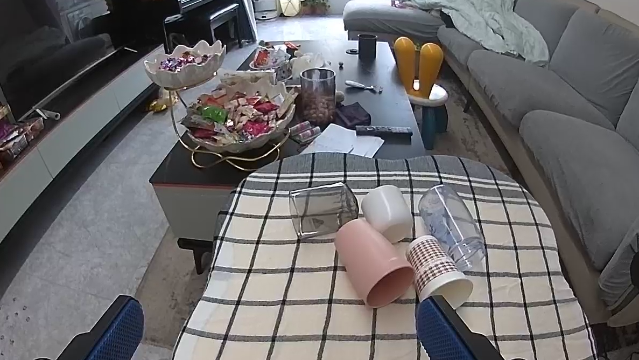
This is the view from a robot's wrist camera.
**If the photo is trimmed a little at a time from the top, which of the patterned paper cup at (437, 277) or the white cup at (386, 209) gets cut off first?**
the white cup

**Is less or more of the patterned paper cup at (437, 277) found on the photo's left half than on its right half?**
less

